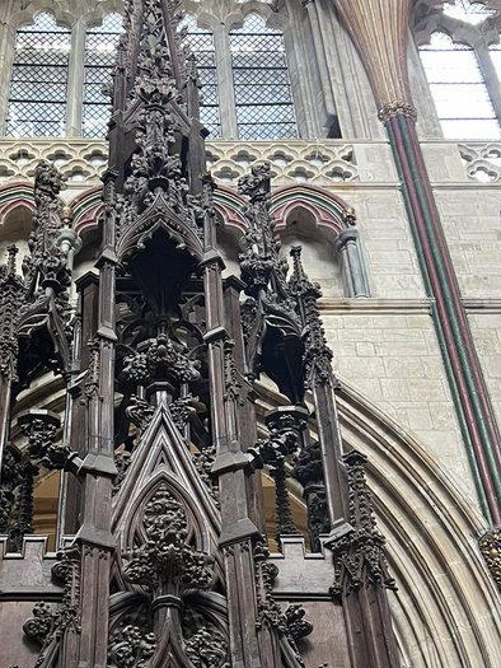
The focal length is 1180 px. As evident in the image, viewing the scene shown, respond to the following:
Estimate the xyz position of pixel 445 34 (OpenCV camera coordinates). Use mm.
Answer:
(2248, -3459, 14026)

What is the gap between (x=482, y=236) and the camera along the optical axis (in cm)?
1037

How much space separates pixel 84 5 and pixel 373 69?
4202 millimetres

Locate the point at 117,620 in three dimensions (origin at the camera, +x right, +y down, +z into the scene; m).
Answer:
(-0.53, 1.15, 4.68)

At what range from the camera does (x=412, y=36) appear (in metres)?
13.7

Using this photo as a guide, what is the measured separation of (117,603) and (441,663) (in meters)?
3.48

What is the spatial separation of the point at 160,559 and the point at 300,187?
6.32m

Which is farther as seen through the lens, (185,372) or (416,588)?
(416,588)

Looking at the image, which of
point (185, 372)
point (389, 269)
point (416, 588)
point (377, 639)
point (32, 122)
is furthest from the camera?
point (32, 122)

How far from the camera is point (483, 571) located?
25.7ft

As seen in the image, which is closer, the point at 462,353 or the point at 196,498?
the point at 196,498

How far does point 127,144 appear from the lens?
7474mm

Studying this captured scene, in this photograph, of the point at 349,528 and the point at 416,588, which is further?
the point at 416,588

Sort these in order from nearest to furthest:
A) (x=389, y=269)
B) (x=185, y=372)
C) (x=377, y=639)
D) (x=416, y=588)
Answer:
(x=377, y=639)
(x=185, y=372)
(x=416, y=588)
(x=389, y=269)

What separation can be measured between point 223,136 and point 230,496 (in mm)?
7761

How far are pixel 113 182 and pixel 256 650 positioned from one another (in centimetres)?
340

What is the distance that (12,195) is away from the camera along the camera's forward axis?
1024 centimetres

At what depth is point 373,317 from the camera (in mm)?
9537

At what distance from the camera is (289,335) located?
260 inches

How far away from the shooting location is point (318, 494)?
5995 mm

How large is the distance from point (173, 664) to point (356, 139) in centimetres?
769

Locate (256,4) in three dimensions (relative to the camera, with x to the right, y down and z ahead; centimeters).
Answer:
(6, -396, 1442)

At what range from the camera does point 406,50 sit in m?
12.6
